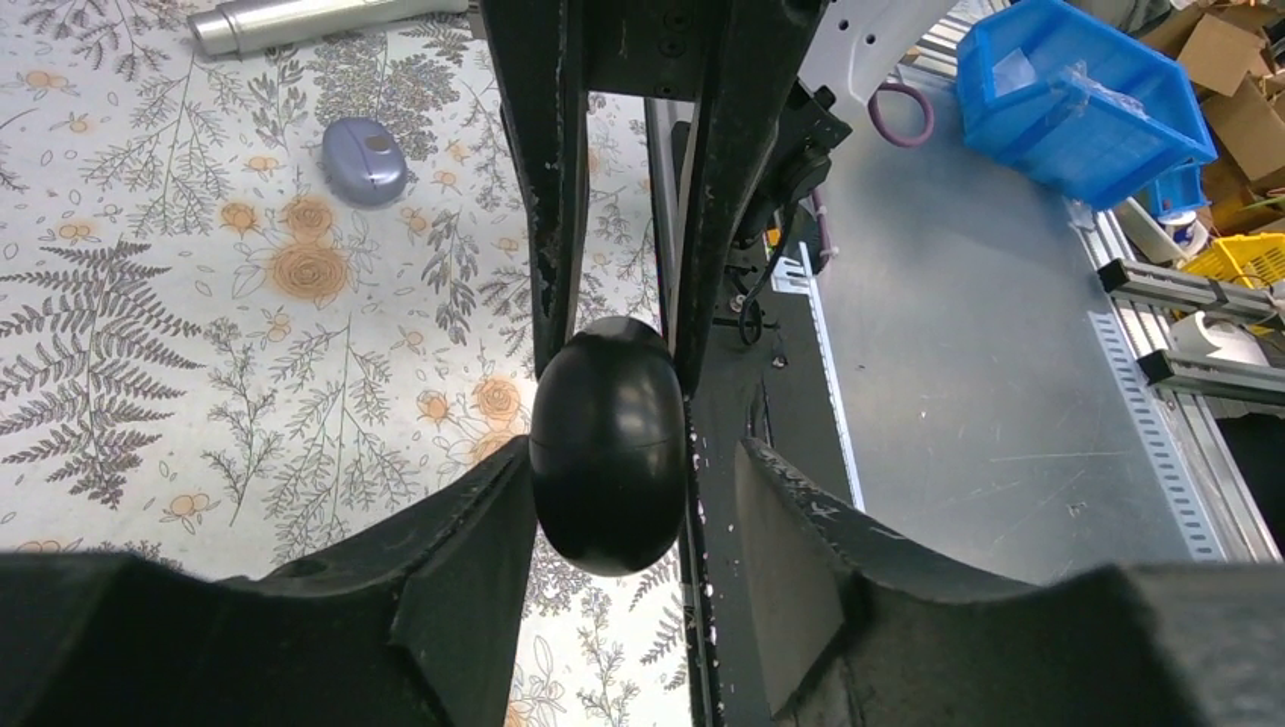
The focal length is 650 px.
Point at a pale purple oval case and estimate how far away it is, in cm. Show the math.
Location: (364, 161)
Opposite edges: (363, 117), (363, 208)
Size in pixels = 208 - 117 = 91 px
True size ≈ 6.1 cm
Depth = focal length * true size / size in pixels = 650 * 6.1 / 91 = 43.6 cm
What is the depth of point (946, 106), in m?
0.753
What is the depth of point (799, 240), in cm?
56.5
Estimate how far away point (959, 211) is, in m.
0.665
